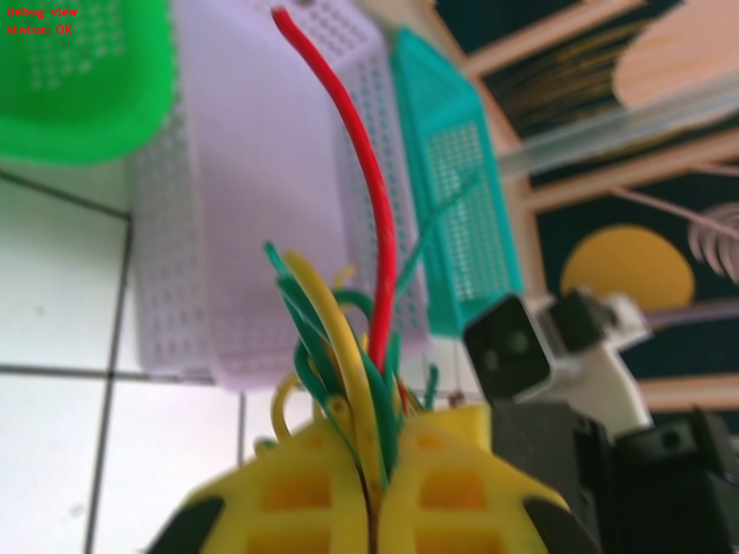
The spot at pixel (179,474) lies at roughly 288mm from the camera.
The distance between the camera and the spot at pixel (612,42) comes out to 603mm.
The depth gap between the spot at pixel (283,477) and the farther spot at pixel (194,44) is 292mm.
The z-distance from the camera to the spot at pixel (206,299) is 232mm.
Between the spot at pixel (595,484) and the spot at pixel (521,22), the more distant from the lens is the spot at pixel (521,22).
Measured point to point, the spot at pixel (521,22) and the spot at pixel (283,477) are 645mm apart.
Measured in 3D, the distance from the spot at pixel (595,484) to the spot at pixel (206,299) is 186mm.
